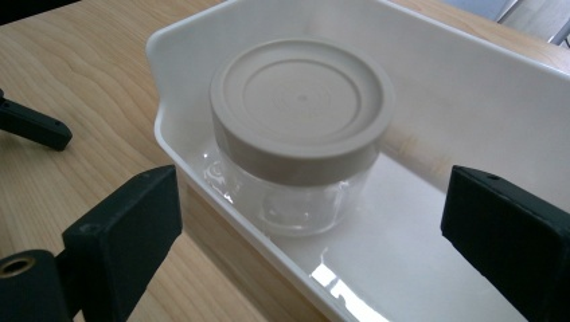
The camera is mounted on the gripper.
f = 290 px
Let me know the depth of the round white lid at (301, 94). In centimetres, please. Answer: It's roughly 13.1 cm from the lens.
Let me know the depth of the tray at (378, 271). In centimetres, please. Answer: It's roughly 16.8 cm from the lens.
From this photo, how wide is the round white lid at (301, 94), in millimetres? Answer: About 72 mm, judging by the image.
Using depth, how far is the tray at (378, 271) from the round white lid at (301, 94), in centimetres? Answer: Approximately 11.1 cm.
